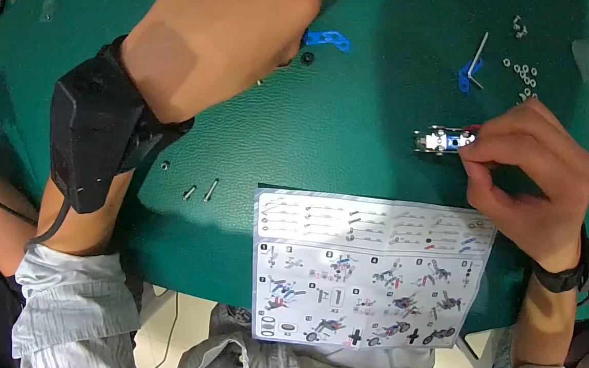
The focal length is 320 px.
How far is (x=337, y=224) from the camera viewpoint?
0.879 ft

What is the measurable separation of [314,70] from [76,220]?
0.218 m

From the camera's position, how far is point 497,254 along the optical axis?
265 millimetres

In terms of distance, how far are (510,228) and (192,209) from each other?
0.856 feet

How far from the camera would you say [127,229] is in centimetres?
30.1

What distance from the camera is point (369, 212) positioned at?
0.858 ft

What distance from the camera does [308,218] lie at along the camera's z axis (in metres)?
0.269

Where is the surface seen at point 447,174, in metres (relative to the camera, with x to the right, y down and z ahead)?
(0.130, -0.010, 0.248)

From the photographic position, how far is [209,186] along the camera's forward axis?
27.1 centimetres

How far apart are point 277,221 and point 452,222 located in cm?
15.9

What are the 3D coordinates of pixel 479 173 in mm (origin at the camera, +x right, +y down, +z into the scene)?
(122, -8, 184)

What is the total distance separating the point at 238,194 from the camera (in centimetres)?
27.1

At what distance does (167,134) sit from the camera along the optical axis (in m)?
0.154

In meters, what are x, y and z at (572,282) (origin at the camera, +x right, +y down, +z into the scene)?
(0.227, 0.077, 0.172)

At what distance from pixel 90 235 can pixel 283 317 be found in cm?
20.0

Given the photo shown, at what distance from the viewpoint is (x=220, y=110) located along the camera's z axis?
0.824 ft
